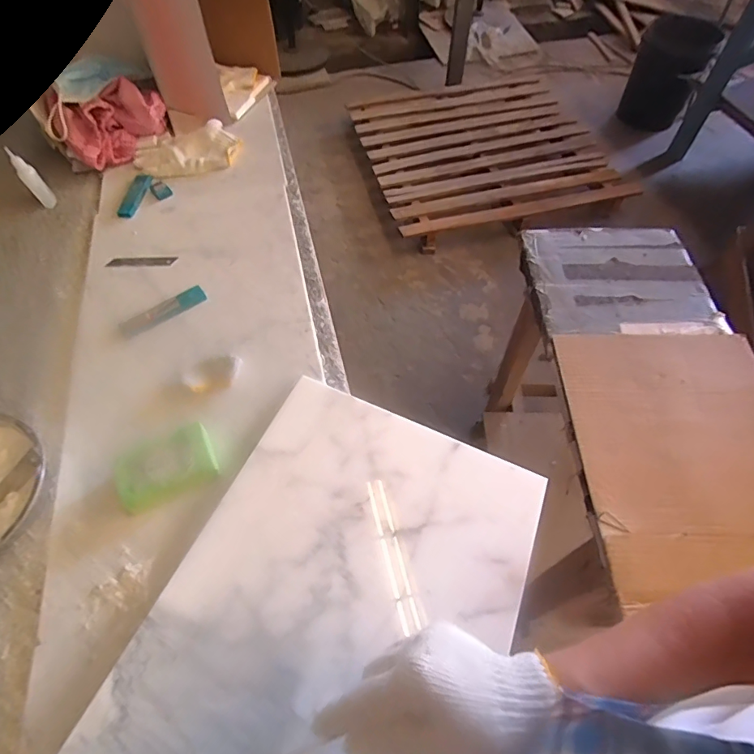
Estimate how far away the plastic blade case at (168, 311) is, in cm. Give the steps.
Endpoints: (119, 333), (204, 291)
Physical span ≈ 12.5 cm
Apparent span = √((204 - 119)² + (333 - 291)²) = 95 px
Focal length ≈ 450 px
Distance from the camera = focal length · physical span / apparent span = 450 · 12.5 / 95 = 59.2 cm
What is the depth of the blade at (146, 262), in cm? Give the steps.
Endpoints: (107, 262), (176, 261)
Physical span ≈ 10.1 cm
Apparent span = √((176 - 107)² + (262 - 261)²) = 69 px
Distance from the camera = focal length · physical span / apparent span = 450 · 10.1 / 69 = 65.9 cm
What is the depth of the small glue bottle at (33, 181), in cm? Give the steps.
Endpoints: (4, 146), (53, 208)
Physical span ≈ 12.5 cm
Apparent span = √((53 - 4)² + (208 - 146)²) = 79 px
Distance from the camera = focal length · physical span / apparent span = 450 · 12.5 / 79 = 71.2 cm
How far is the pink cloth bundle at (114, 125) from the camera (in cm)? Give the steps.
Endpoints: (66, 146), (163, 99)
Physical span ≈ 18.1 cm
Apparent span = √((163 - 66)² + (146 - 99)²) = 108 px
Distance from the camera = focal length · physical span / apparent span = 450 · 18.1 / 108 = 75.4 cm
